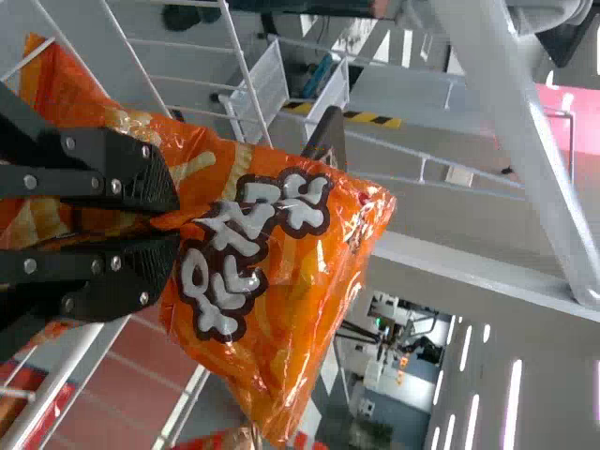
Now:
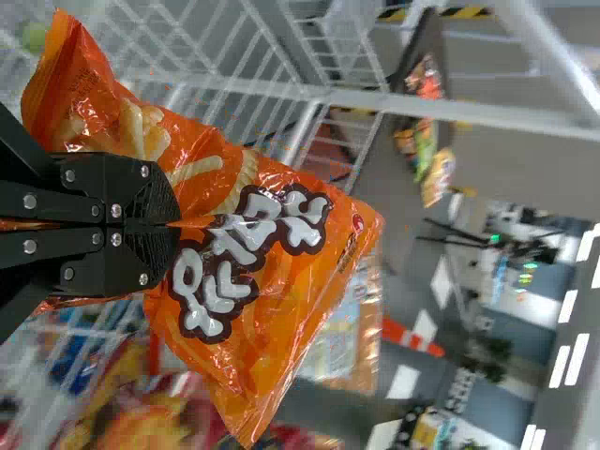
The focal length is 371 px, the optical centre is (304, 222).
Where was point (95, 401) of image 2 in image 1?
out of view
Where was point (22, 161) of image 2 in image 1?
on the gripper
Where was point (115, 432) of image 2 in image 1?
out of view
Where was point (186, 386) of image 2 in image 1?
out of view
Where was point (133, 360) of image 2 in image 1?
out of view
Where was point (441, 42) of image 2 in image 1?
[343, 140]
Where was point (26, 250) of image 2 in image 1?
on the gripper
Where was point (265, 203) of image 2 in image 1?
moved
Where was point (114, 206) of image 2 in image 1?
moved
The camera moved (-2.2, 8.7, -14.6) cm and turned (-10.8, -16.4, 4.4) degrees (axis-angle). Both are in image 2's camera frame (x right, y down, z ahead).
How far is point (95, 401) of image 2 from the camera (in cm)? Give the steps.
In image 1: out of view, so can't triangulate
Depth ≈ 32.1 cm
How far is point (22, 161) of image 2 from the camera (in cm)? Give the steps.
In image 1: it moves with the camera, so can't triangulate
Depth ≈ 10.1 cm
